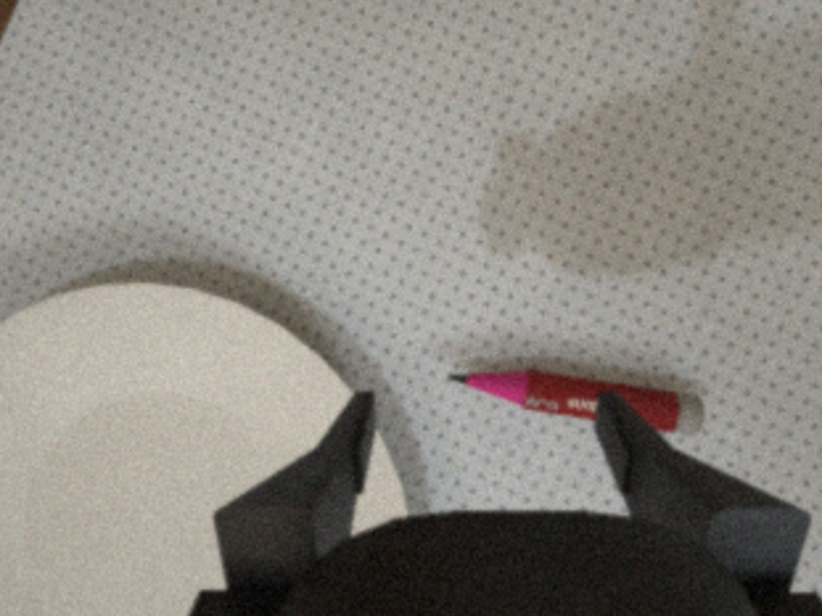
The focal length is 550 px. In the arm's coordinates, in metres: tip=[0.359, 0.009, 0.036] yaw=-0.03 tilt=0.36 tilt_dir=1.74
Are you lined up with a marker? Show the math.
Marker: at (582, 397)
Spot straight below the gripper: (486, 347)
Error right in the picture ≈ 0.043 m
Error up in the picture ≈ -0.019 m
Picture right, in the arm's axes = (cos(yaw), sin(yaw)) = (cos(-0.03), sin(-0.03)) = (1.000, -0.030)
Picture up, in the arm's axes = (-sin(yaw), cos(yaw)) = (0.030, 1.000)
Move = error right · picture right + error up · picture up = 0.043 · (1.000, -0.030) + (-0.019) · (0.030, 1.000) = (0.042, -0.020) m
Goal = tip + move = (0.359, 0.009) + (0.042, -0.020) = (0.401, -0.011) m
Length of the move = √(0.042² + (-0.020)²) = 0.047 m
Lined up (within 0.02 m)? 0.047 ≥ 0.02, so no
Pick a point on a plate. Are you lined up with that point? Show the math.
Plate: at (96, 530)
Spot straight below the gripper: (486, 347)
Error right in the picture ≈ -0.194 m
Error up in the picture ≈ -0.093 m
Picture right, in the arm's axes = (cos(yaw), sin(yaw)) = (cos(-0.03), sin(-0.03)) = (1.000, -0.030)
Picture up, in the arm's axes = (-sin(yaw), cos(yaw)) = (0.030, 1.000)
Move = error right · picture right + error up · picture up = -0.194 · (1.000, -0.030) + (-0.093) · (0.030, 1.000) = (-0.197, -0.087) m
Goal = tip + move = (0.359, 0.009) + (-0.197, -0.087) = (0.162, -0.078) m
Length of the move = √((-0.197)² + (-0.087)²) = 0.215 m
Lined up (within 0.02 m)? 0.215 ≥ 0.02, so no
